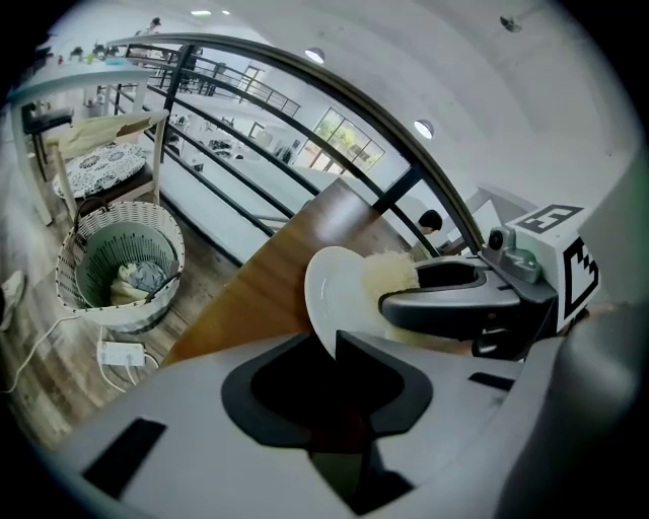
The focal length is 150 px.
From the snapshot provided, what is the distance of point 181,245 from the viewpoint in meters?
0.379

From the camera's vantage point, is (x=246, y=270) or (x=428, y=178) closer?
(x=246, y=270)

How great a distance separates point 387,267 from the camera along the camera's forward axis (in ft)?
0.388

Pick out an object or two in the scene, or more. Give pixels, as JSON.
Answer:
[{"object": "plate", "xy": [339, 295]}]

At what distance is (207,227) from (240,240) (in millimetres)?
240

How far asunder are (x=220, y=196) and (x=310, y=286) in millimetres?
943

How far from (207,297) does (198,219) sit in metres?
0.494

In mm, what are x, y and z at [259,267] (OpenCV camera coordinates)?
(-54, 8, 122)

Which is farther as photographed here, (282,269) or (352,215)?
(352,215)

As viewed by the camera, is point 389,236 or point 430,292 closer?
point 430,292

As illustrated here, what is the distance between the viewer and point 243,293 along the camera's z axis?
0.101m

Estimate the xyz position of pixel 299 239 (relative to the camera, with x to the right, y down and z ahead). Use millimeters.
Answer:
(-28, -21, 177)

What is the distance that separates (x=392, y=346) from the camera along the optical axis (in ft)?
0.255

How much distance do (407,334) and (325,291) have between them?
84 mm

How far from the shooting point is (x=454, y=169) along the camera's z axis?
259.2cm

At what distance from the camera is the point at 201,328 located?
7.2cm

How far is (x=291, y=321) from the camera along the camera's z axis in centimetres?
11.2

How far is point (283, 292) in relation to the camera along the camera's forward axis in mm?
123
